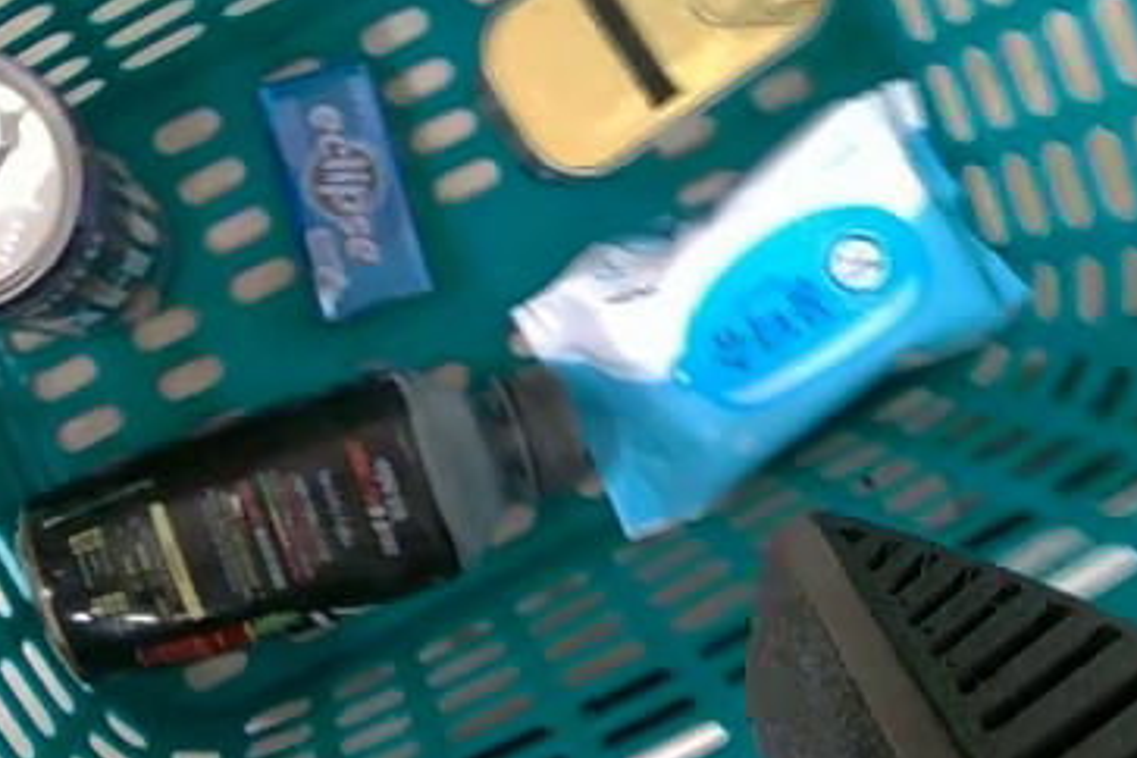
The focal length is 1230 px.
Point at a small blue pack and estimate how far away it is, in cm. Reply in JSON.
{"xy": [339, 186], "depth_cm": 37.0}
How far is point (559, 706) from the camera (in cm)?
31.4
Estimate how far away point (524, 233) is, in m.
0.39
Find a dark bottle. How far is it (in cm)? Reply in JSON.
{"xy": [255, 537], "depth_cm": 33.6}
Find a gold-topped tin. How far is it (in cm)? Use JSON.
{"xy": [662, 20], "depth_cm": 34.8}
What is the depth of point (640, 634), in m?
0.33
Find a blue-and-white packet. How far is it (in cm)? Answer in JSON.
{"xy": [787, 314], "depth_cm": 35.3}
